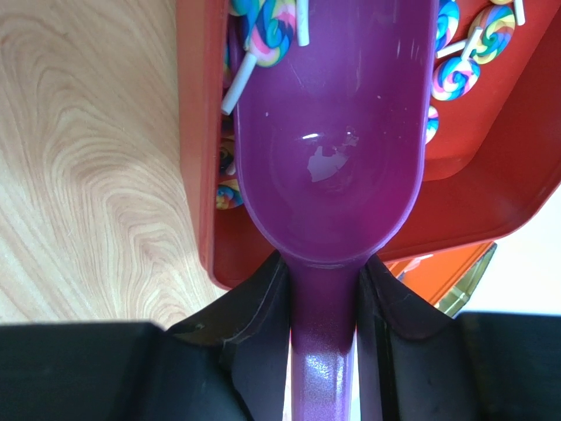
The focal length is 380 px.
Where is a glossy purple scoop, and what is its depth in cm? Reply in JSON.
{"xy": [332, 110], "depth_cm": 11.3}
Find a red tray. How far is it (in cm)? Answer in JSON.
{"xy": [522, 126], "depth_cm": 21.8}
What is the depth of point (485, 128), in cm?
23.5
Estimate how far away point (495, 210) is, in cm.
22.7
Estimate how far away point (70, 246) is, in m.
0.159
